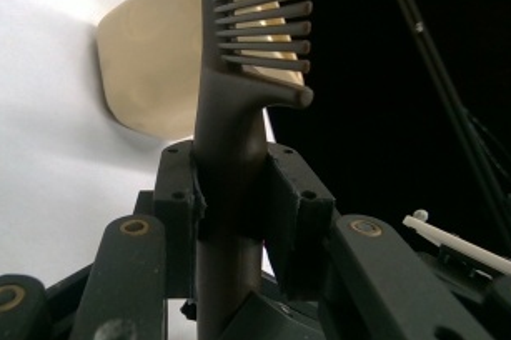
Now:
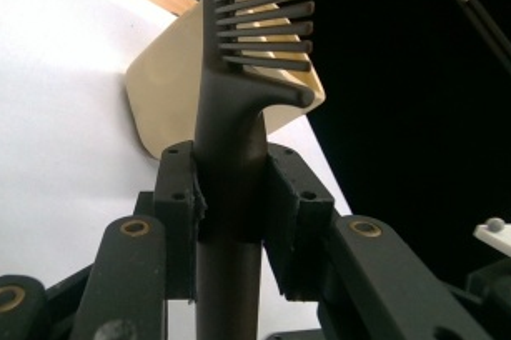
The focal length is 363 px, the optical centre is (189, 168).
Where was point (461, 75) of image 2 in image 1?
[404, 97]
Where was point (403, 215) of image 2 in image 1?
hidden
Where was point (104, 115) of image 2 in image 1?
[68, 65]
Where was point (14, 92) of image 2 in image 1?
out of view
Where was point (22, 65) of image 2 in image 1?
out of view
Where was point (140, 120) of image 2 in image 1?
[108, 78]
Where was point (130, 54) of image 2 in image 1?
[104, 7]
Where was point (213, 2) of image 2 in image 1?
on the gripper
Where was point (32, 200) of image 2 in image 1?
out of view
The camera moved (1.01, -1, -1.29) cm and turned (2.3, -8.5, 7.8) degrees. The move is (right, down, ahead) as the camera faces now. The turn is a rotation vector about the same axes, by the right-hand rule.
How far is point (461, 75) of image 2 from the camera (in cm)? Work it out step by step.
Same point in image 1: (404, 97)
Lens distortion: small
Corrected for the turn = (404, 97) rotated by (-2.3, 8.5, -7.8) degrees = (469, 70)
Parallax in x = 469 - 461 = 8 px, too small to triangulate
Depth by eye ≈ 102.7 cm
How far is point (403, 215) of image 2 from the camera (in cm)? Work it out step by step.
Same point in image 1: hidden, so can't triangulate
Depth by eye ≈ 110.7 cm
